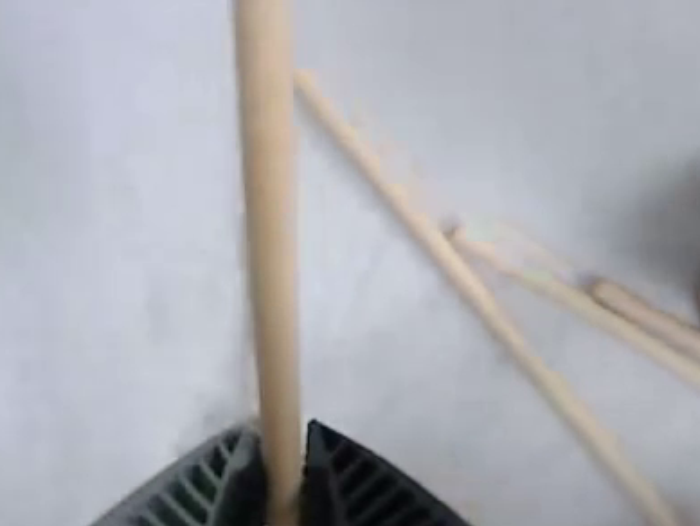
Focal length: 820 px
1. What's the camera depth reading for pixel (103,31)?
18.3 centimetres
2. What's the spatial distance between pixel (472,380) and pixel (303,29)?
9.7 centimetres
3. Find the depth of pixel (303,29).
18.6 centimetres
